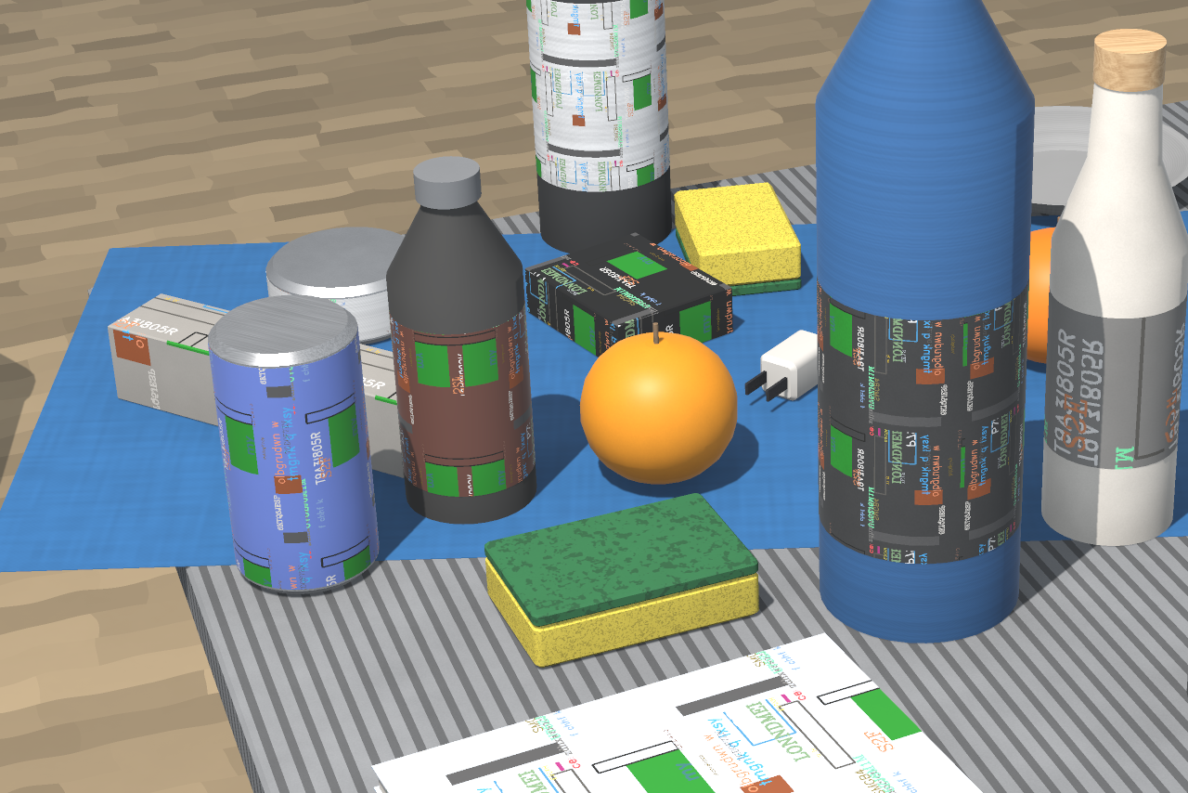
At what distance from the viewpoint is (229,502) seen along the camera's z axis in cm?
121.4

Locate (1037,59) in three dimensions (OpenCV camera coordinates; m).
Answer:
(0.559, -0.424, 3.401)

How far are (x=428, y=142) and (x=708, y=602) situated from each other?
7.006 feet

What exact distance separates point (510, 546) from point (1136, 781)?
0.29 m

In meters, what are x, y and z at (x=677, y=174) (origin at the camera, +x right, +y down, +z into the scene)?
(0.098, -0.258, 3.135)

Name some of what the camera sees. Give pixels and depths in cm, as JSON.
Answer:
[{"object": "box", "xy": [626, 294], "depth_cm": 141.2}, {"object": "bottle", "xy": [460, 355], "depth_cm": 122.3}]

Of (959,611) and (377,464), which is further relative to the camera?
(377,464)

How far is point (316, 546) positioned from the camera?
1202 millimetres

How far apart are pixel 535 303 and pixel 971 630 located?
379mm

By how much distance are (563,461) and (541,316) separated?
15.4cm

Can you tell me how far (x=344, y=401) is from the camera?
46.52 inches

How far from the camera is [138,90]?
3451 millimetres

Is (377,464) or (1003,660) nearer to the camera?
(1003,660)

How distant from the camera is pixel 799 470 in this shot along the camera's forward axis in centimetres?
129.6

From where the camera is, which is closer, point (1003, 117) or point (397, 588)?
point (1003, 117)

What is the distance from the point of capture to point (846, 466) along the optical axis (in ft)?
3.73

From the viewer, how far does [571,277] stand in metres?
1.43

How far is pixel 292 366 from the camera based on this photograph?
3.803 ft
